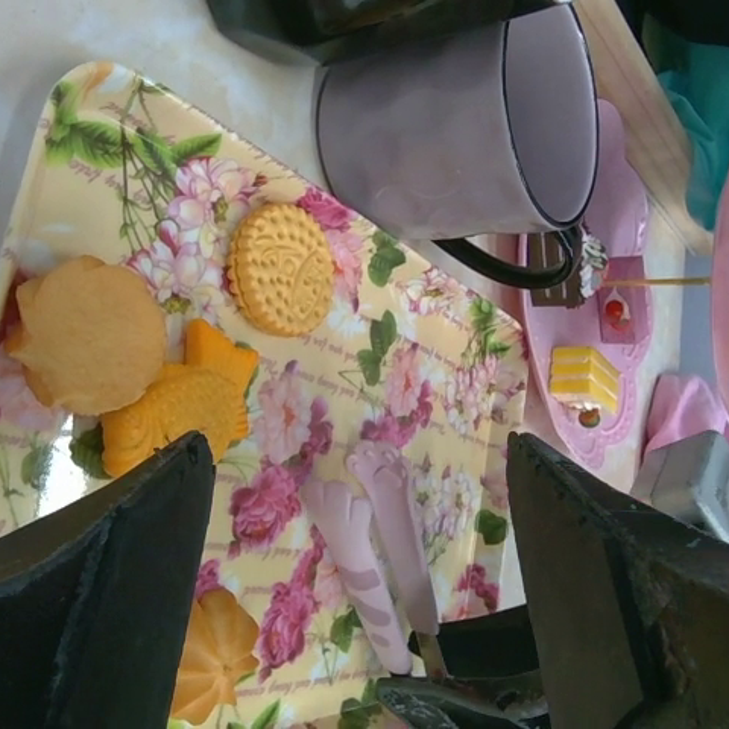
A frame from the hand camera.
Measuring the gap starting at the gripper and ending at the fish-shaped orange snack at pixel x=193, y=401, which direction would the ruler point, from the camera's view, right or left?
Answer: left
Hooking the pale tan snack at pixel x=85, y=342 and towing it rightward across the picture would take it which way, toward the centre or away from the centre?
Answer: toward the centre
Suppose the gripper picks items starting from the bottom of the frame and working up. Which of the fish-shaped orange snack at pixel x=193, y=401 or the round yellow biscuit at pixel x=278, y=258 does it pick second?
Answer: the round yellow biscuit
Swinging the camera right or left: which one points it more at the flower-patterned tray at pixel x=145, y=183?
Answer: left
If the left and right halves of the photo were swapped, would the pale tan snack at pixel x=85, y=342 end up in the left half?
Answer: no
